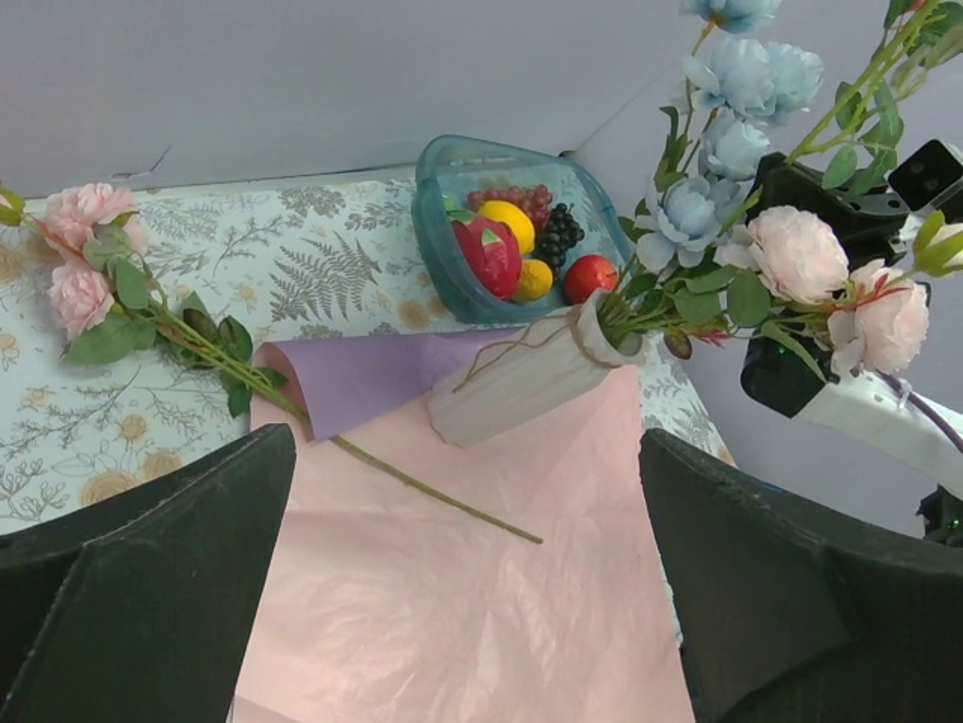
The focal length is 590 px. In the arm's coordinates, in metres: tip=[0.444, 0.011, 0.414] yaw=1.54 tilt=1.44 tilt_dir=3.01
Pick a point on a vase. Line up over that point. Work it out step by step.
Vase: at (560, 357)
Going straight down, the gripper lands at: (146, 613)
Error right in the image: about 0.241 m
Error up in the image: about 0.207 m
Image right, in the arm's axes = (cos(yaw), sin(yaw)) = (cos(1.54), sin(1.54)) = (0.031, 1.000)
Image up, in the arm's axes = (-sin(yaw), cos(yaw)) = (-1.000, 0.031)
Move = error right * image right + error up * image up = 0.241 * (0.031, 1.000) + 0.207 * (-1.000, 0.031) = (-0.200, 0.247) m
Goal = tip + move = (0.444, 0.011) + (-0.200, 0.247) = (0.244, 0.258) m
Distance to move = sqrt((-0.200)^2 + 0.247^2) = 0.318 m
Already lined up (within 0.02 m)? 0.318 >= 0.02, so no
